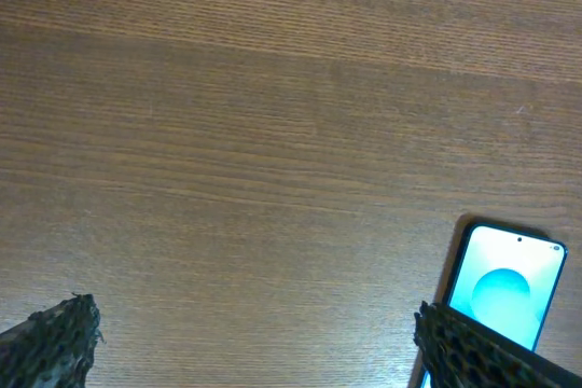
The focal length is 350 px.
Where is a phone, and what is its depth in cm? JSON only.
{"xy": [511, 260], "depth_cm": 25.6}
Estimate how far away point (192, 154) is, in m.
0.244
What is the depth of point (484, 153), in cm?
25.5
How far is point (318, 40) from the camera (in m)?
0.240
